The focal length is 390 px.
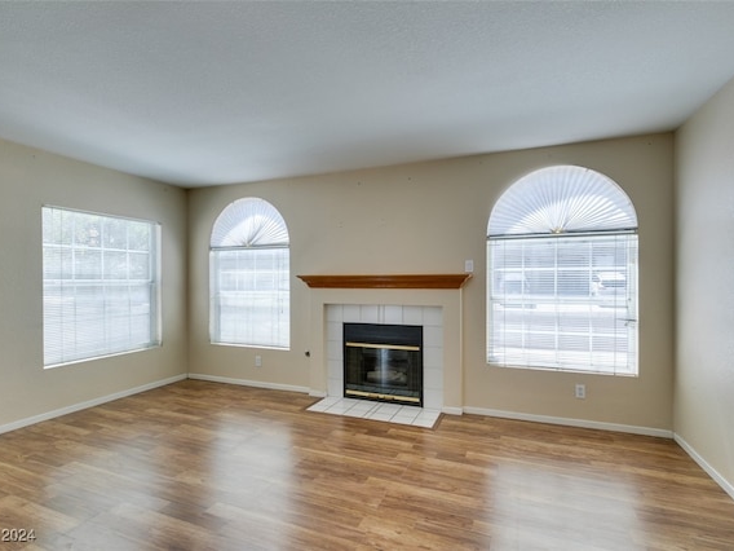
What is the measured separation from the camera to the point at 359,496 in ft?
7.75

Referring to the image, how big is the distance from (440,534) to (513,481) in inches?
30.0

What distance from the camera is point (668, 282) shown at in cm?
311

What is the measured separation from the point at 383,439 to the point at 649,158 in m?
3.22

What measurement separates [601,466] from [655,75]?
8.35ft

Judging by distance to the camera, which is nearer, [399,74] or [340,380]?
[399,74]

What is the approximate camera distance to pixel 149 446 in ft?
10.1

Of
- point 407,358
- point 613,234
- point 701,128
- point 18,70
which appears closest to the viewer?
point 18,70

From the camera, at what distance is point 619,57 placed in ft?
6.67

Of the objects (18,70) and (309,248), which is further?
(309,248)

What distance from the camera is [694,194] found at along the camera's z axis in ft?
9.06

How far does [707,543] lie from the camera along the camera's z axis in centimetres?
189

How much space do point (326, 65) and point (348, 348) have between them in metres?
2.93

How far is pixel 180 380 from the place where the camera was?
16.6 ft

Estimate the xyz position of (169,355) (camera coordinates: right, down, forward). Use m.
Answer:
(-2.50, 1.01, 4.96)

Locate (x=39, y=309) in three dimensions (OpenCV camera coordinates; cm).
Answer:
(-303, 32, 365)

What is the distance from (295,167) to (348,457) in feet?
9.47

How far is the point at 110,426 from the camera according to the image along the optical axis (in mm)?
3533

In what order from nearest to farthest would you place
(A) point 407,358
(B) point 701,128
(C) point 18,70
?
(C) point 18,70, (B) point 701,128, (A) point 407,358

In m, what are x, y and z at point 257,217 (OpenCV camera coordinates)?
(-1.36, -0.72, 4.84)

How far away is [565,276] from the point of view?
11.3 feet

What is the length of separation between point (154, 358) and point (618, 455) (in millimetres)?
4868

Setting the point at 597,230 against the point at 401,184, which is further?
the point at 401,184
